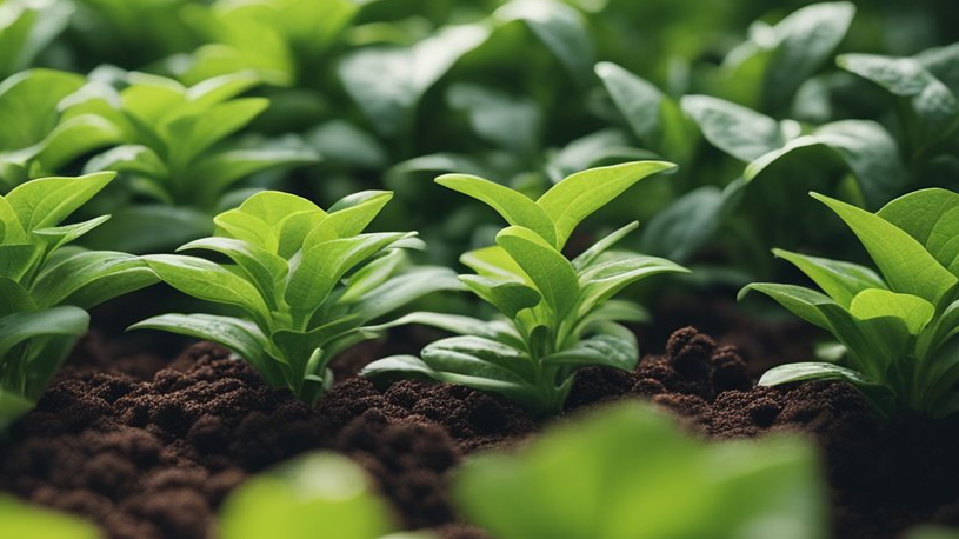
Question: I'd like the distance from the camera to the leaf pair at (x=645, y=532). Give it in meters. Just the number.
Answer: 0.368

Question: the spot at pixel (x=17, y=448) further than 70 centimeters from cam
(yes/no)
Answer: no

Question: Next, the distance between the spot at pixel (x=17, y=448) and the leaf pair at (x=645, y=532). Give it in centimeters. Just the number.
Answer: 21.2

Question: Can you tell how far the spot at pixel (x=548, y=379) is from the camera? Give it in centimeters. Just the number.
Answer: 53.8

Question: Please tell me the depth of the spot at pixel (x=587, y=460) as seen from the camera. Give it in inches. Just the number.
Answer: 14.5

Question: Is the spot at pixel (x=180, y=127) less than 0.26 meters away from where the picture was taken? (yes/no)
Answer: no

